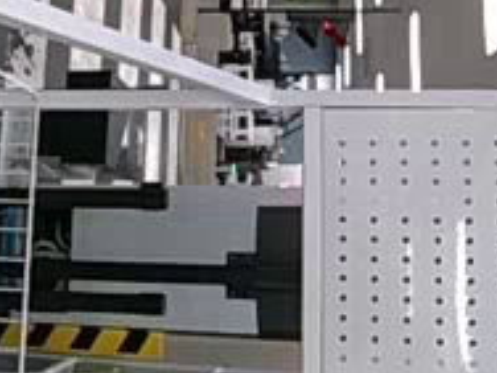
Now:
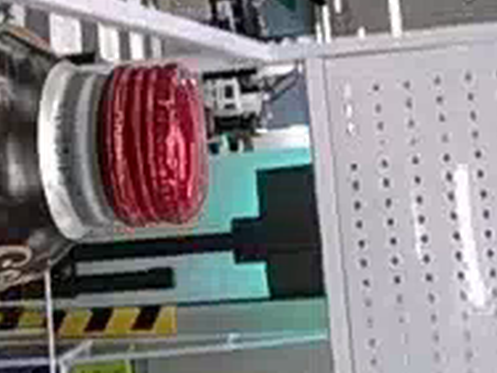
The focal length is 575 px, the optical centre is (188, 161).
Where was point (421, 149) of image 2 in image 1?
[413, 209]
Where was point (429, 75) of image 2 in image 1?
[427, 136]
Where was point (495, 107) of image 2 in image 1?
[491, 174]
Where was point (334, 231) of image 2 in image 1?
[316, 282]
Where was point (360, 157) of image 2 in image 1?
[350, 210]
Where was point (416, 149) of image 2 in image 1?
[407, 208]
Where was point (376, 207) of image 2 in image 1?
[361, 262]
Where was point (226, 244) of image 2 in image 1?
[219, 277]
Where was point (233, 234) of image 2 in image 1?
[228, 267]
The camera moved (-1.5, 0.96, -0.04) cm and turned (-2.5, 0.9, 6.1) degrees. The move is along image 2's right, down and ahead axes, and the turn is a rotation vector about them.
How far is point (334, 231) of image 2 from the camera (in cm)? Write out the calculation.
Same point in image 1: (316, 282)
Lens distortion: small
Corrected for the turn = (316, 282) rotated by (2.5, -0.9, -6.1) degrees = (316, 242)
Shift in x = 316 - 334 = -18 px
Pixels from centre = 316 - 188 = 128 px
Depth = (focal length * move right - pixels from centre * move ahead) / shift = (575 * (-1.5) - 128 * (-0.04)) / (-18) = (-862.5 - (-5.12)) / (-18) = -857.38 / (-18) = 47.6 cm
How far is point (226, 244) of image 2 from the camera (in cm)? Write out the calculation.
Same point in image 1: (219, 277)
Lens distortion: small
Corrected for the turn = (219, 277) rotated by (2.5, -0.9, -6.1) degrees = (220, 248)
Shift in x = 220 - 226 = -6 px, too small to triangulate
Depth ~ 136.5 cm
